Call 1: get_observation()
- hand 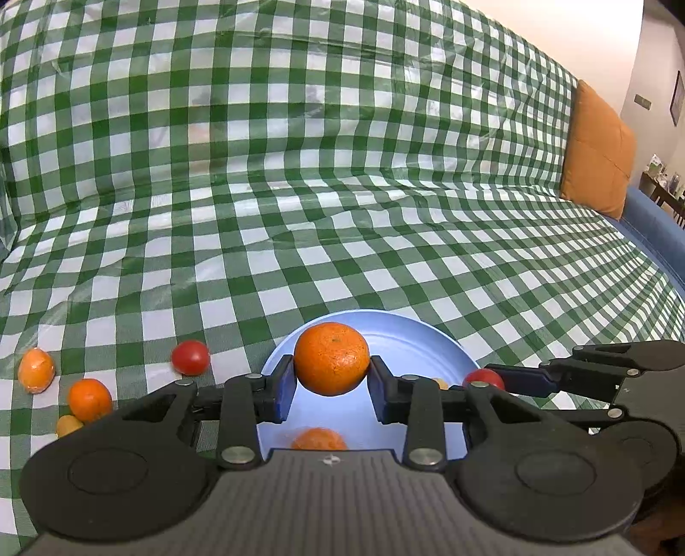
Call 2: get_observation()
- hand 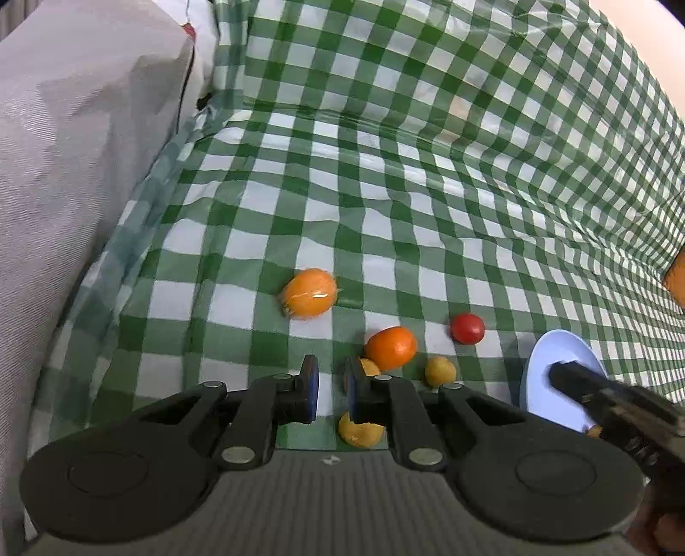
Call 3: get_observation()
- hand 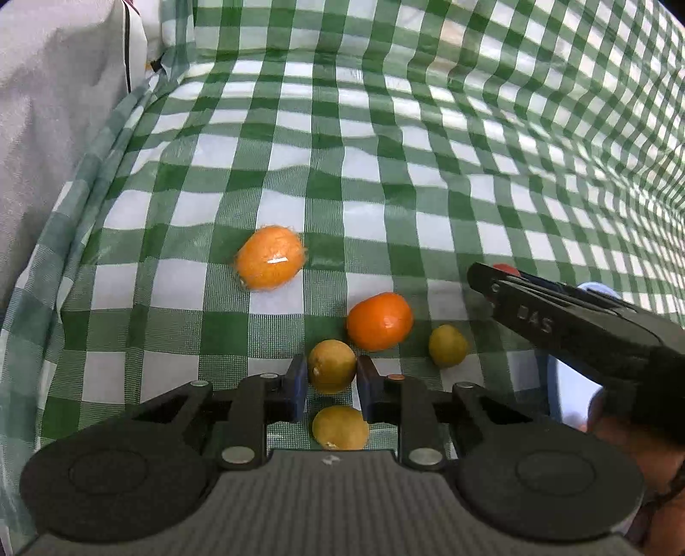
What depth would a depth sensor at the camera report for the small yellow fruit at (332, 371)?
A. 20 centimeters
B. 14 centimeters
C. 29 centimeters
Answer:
B
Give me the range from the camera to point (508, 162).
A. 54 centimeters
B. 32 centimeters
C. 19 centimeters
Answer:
B
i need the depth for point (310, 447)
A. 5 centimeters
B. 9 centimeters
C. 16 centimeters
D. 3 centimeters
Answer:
C
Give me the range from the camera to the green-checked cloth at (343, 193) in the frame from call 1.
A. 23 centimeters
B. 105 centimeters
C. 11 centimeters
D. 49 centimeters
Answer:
D
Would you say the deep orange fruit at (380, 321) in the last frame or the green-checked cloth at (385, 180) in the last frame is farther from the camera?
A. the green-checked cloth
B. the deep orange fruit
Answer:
A
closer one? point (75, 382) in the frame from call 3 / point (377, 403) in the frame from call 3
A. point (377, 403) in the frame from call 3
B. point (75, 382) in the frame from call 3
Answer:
A
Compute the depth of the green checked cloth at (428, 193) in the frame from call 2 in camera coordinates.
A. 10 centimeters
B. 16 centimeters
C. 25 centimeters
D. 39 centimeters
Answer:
D
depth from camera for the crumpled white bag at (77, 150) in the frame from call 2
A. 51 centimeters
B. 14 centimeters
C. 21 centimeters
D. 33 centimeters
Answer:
B
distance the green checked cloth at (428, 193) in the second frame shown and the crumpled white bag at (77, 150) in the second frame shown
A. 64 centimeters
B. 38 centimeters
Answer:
B
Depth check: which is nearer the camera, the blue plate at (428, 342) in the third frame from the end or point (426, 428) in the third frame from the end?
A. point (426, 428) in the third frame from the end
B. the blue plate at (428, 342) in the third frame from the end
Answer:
A
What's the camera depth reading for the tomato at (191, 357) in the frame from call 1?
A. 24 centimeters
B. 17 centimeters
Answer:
A
